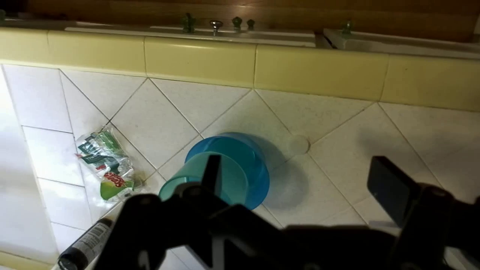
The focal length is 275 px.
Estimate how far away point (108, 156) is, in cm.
44.7
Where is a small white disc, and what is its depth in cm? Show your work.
Pixel: (299, 144)
Opposite edges: (288, 144), (310, 144)
Size in pixels = 310 - 288 = 22 px
Actual size: about 2.9 cm
Depth = focal length * actual size / size in pixels = 275 * 2.9 / 22 = 36.2 cm
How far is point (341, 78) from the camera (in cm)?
33.3
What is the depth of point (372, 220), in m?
0.396
